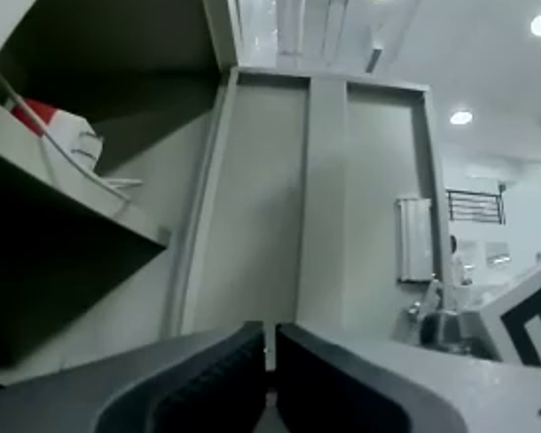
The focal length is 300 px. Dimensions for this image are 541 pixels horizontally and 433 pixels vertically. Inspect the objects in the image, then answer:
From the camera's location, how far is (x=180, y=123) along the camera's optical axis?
38.4cm

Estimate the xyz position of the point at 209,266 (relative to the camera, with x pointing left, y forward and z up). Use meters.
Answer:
(0.062, 0.299, -0.052)

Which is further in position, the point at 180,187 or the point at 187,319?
the point at 180,187

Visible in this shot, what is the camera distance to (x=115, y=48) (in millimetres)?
342

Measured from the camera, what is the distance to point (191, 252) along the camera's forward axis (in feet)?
0.964

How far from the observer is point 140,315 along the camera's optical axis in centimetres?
31.9

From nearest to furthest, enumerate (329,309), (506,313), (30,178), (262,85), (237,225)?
(506,313) → (30,178) → (329,309) → (237,225) → (262,85)

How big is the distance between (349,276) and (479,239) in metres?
6.497

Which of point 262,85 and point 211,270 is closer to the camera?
point 211,270

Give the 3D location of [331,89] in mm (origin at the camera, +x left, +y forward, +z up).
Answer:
(-75, 337, 155)

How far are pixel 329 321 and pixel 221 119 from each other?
0.247 metres

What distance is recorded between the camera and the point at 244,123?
1.124ft

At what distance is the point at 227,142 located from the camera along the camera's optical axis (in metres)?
0.337

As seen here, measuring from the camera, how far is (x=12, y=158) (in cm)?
11.8

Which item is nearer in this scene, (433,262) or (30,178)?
(30,178)

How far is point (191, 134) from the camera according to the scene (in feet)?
1.237

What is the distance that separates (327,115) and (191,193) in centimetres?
18.8

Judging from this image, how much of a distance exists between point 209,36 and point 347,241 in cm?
28.2

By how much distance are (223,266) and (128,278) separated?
126mm

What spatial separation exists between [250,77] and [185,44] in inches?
3.72

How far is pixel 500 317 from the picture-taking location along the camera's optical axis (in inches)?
3.89

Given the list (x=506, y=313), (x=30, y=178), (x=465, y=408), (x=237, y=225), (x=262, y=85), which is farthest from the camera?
(x=262, y=85)

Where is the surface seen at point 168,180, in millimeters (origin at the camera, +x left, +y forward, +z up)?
(130, 362, 45)
